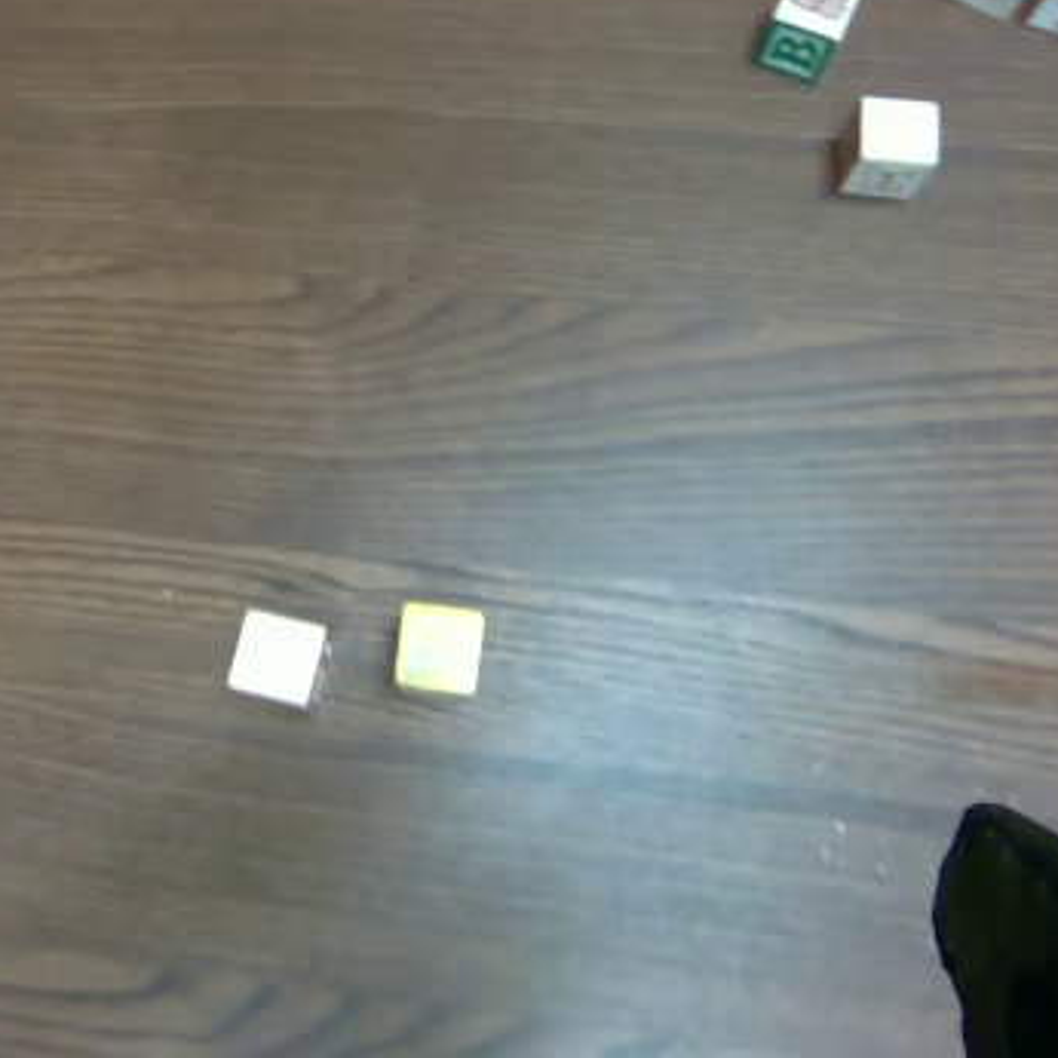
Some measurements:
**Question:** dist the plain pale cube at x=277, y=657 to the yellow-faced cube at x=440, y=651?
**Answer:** ~0.059 m

